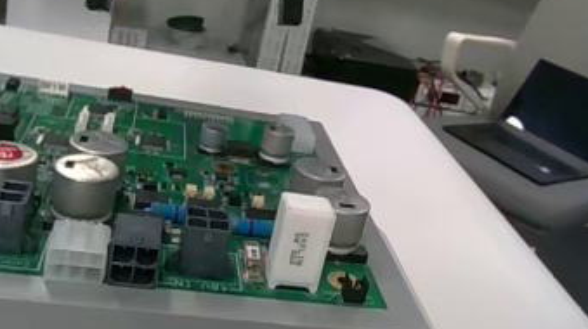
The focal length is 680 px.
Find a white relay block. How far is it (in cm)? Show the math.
Position in the image: (302, 234)
Opposite edges: (290, 287), (311, 196)
Apparent span = √((311 − 290)² + (287 − 196)²) = 93 px
Real span ≈ 2.5 cm
Distance from the camera = focal length × real span ÷ apparent span = 680 × 2.5 ÷ 93 = 18.3 cm
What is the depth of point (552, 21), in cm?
176.1
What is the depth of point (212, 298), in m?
0.172
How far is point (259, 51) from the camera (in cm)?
273.4
